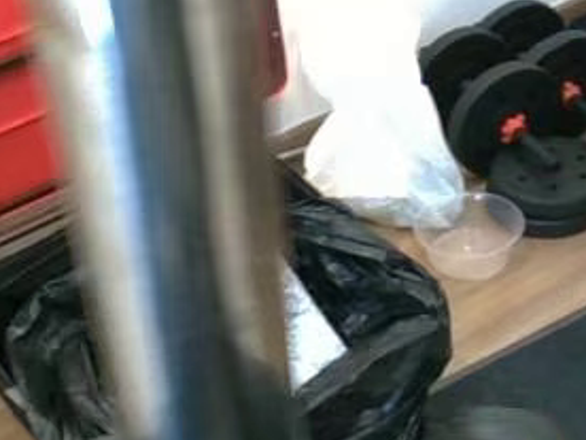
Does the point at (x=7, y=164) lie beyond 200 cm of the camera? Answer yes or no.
No.
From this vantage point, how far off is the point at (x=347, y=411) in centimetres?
Approx. 93.3 cm.
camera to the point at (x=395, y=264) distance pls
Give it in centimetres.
Approx. 101.0 cm.
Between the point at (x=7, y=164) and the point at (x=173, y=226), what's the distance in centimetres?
Approx. 123.3 cm.
